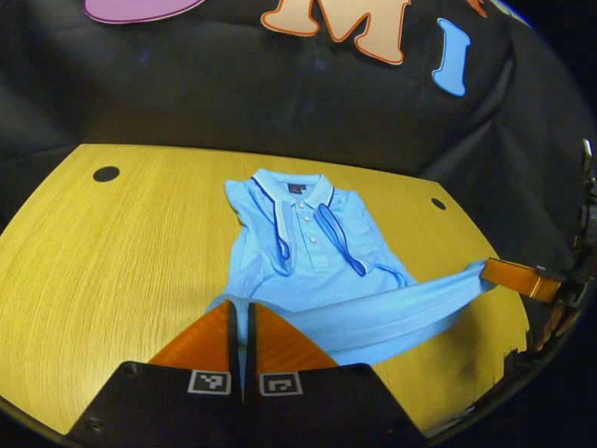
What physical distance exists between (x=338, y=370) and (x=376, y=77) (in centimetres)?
55.8

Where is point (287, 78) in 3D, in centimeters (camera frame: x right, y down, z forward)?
(-0.7, -31.4, 39.0)

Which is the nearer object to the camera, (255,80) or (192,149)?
(255,80)

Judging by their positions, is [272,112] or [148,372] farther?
[272,112]

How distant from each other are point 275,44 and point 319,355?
1.610 feet

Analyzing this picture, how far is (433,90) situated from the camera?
1.511ft

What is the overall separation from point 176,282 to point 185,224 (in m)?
0.10

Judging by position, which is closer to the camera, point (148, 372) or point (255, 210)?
point (148, 372)

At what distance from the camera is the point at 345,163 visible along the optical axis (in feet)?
1.97

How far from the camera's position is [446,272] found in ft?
1.32

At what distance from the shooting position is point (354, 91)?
17.29 inches

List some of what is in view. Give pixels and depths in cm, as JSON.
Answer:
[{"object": "blue shirt", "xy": [319, 250], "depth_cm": 34.8}, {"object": "bench", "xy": [103, 273], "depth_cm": 21.4}]

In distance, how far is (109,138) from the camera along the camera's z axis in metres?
0.37

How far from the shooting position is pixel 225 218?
34.5 cm

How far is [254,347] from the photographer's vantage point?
0.10 metres

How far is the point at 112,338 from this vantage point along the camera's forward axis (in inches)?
6.61

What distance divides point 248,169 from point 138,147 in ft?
0.82

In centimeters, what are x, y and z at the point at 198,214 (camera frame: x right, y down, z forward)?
(-14.5, -1.4, 33.4)
